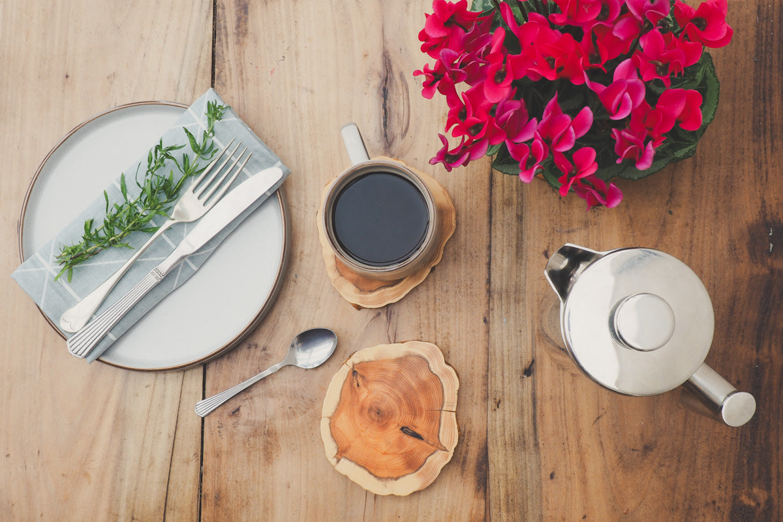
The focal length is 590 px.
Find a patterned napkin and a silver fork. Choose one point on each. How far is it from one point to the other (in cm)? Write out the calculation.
Patterned napkin: at (161, 248), depth: about 47.0 cm
Silver fork: at (180, 214), depth: about 46.6 cm
Difference in the image plane: about 3.1 cm
Depth difference = 47.0 - 46.6 = 0.4 cm
Total distance = sqrt(difference in the image plane^2 + depth difference^2) = sqrt(3.1^2 + 0.4^2) = 3.1 cm
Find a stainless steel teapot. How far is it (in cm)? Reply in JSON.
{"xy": [641, 325], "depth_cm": 36.9}
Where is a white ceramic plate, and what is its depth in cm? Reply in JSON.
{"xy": [207, 290], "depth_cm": 47.4}
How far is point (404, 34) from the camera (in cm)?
49.2
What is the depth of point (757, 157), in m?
0.467
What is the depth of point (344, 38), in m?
0.496
